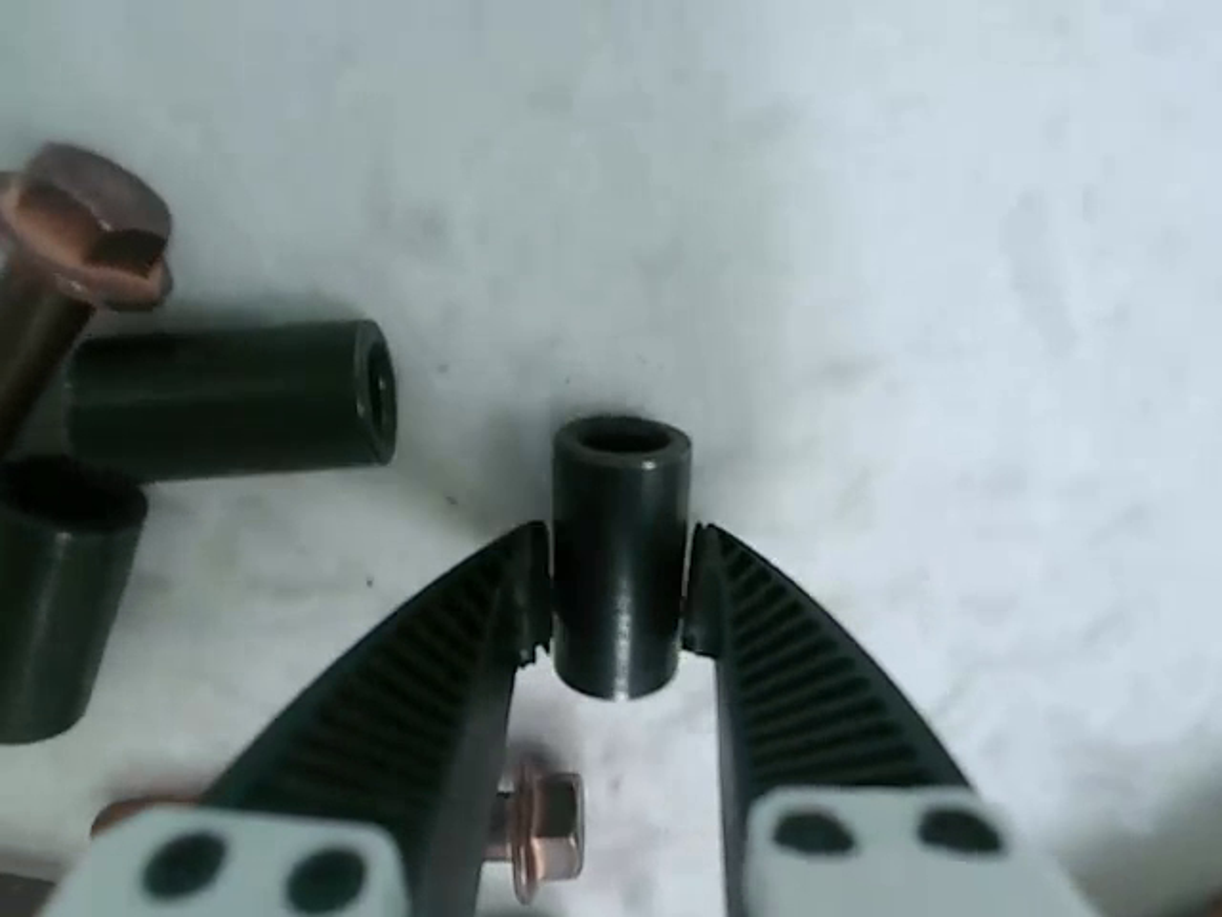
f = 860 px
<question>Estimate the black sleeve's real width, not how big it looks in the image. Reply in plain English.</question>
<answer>Looks like 0.019 m.</answer>
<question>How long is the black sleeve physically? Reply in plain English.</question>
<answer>I'd put the black sleeve at 0.043 m.</answer>
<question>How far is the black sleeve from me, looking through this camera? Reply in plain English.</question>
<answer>Depth: 0.116 m.</answer>
